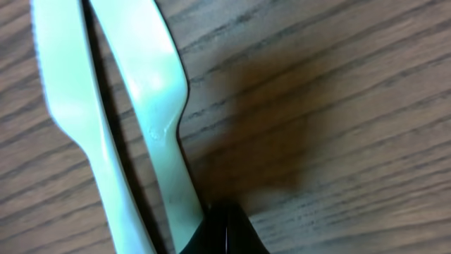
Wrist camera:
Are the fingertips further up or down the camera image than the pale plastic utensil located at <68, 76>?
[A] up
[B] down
B
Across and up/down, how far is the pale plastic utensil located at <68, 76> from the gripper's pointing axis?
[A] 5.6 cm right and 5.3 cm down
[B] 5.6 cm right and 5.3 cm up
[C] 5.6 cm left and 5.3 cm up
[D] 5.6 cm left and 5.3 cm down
C
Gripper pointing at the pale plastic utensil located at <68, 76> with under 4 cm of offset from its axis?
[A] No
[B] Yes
A
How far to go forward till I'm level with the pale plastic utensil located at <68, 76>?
1.0 cm
